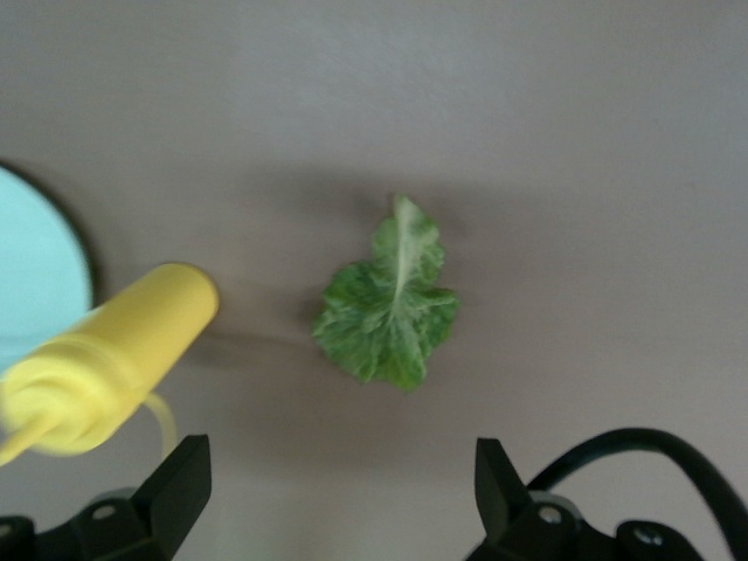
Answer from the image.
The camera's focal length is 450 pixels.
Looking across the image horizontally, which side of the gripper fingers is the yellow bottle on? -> Left
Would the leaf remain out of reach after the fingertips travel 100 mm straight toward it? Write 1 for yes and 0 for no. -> 1
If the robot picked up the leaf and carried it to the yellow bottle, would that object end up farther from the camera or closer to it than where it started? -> Closer
